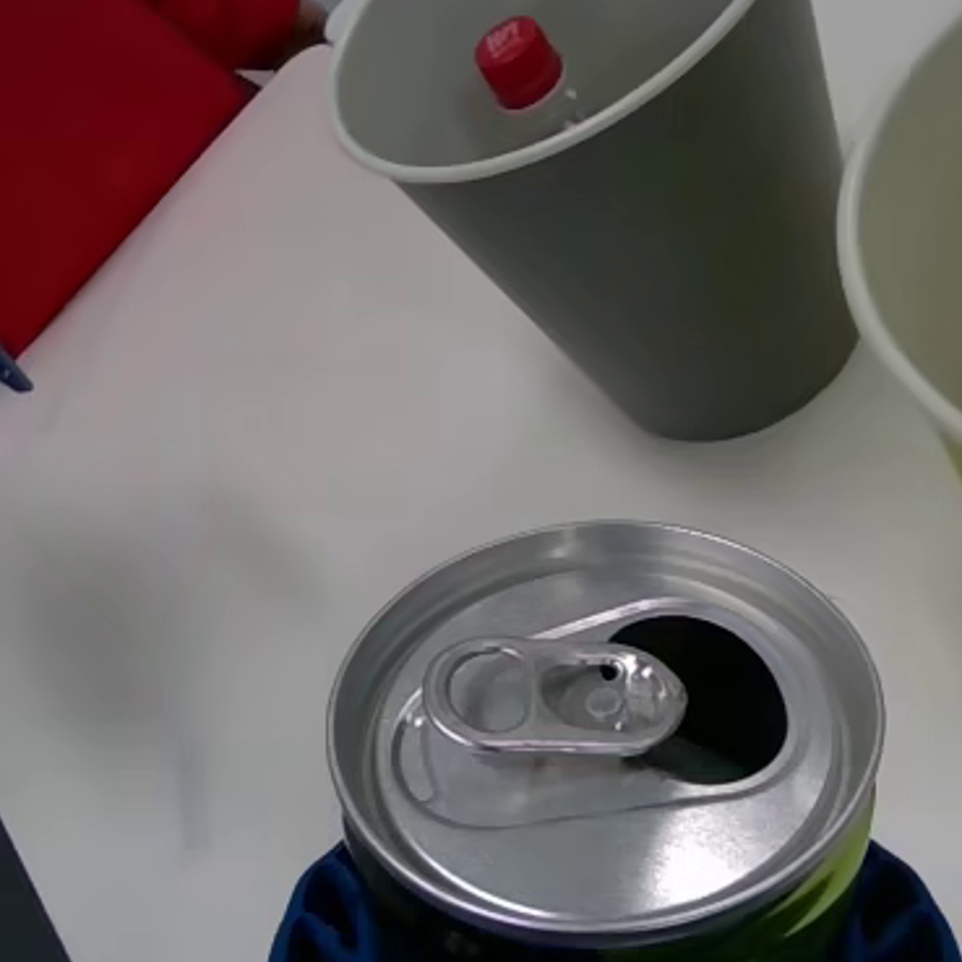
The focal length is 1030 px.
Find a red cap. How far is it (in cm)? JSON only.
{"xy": [517, 61], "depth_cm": 41.8}
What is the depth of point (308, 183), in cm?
83.3
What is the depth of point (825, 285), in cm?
47.5
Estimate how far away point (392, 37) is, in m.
0.461
